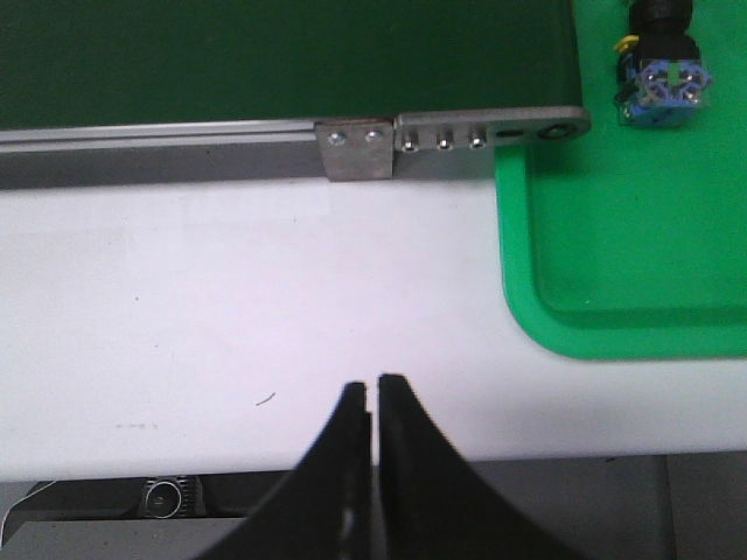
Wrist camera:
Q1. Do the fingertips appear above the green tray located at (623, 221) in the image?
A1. No.

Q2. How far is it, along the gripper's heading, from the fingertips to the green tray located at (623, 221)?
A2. 18.8 cm.

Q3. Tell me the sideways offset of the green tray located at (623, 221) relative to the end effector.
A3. Right: 12.5 cm.

